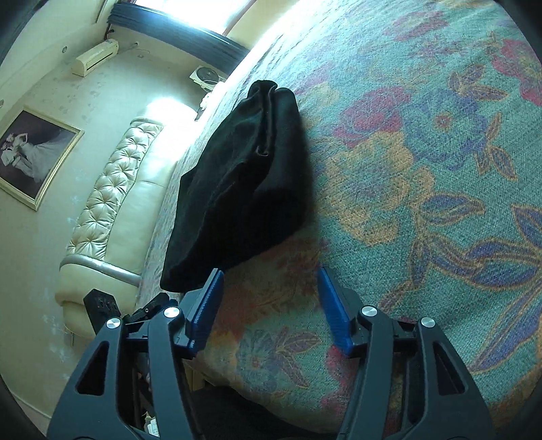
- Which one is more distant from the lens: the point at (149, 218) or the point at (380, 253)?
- the point at (149, 218)
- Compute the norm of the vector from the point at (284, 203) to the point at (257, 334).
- about 10.2 centimeters
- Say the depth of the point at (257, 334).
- about 14.5 centimeters
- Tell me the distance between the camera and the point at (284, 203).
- about 14.6 centimeters
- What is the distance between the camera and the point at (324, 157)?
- about 15.6 centimeters
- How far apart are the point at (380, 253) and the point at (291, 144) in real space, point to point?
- about 10.3 centimeters
